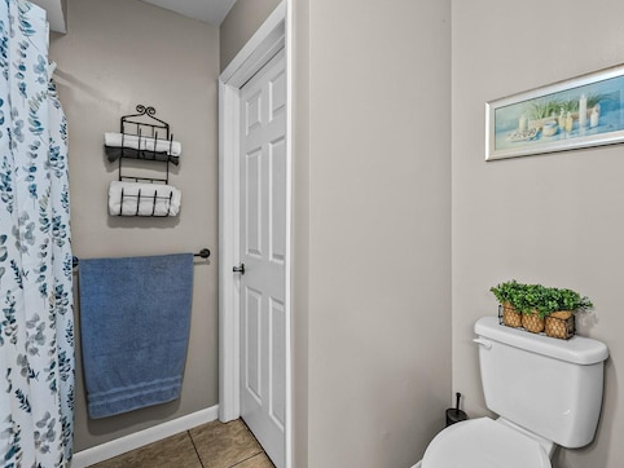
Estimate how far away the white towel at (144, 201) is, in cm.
172.9
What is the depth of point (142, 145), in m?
1.718
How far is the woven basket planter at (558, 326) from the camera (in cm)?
125.3
